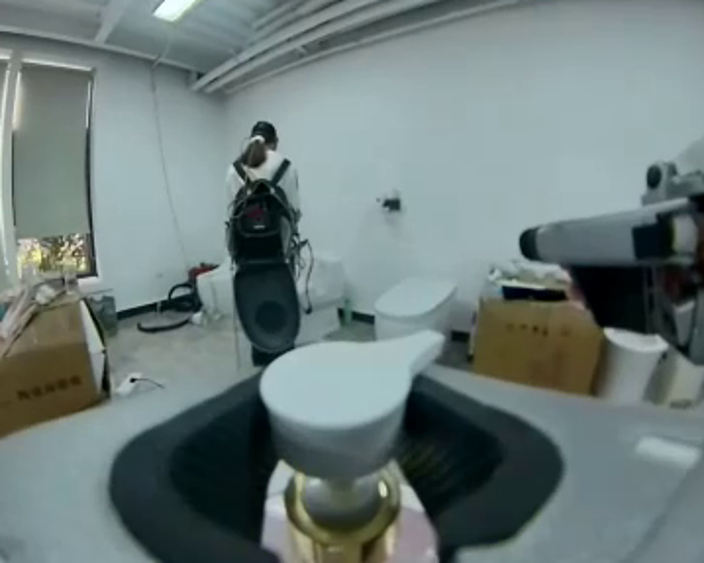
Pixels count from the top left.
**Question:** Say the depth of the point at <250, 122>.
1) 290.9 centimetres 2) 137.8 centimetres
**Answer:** 1)

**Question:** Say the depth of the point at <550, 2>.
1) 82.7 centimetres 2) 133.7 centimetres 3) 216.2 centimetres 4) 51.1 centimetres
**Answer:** 2)

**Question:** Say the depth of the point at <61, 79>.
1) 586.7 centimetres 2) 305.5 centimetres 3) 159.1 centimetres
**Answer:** 3)

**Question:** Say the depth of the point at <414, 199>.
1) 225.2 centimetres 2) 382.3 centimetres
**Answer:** 1)

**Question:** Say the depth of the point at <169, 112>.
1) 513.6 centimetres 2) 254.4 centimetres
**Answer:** 2)

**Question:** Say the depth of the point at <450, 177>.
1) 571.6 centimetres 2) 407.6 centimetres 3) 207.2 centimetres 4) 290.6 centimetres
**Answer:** 3)

